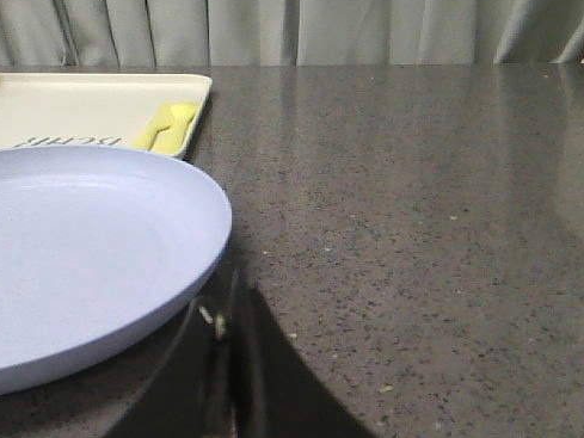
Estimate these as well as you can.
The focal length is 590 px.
[request] Compute the lateral displacement of the plate @ x=20, y=265 from the center of the fingertips. In cm, please.
[reply] 11.0 cm to the left.
[request] How far in the gripper's pointing direction does the plate @ x=20, y=265 lie beyond the fingertips? In cm, please.
[reply] 18.2 cm.
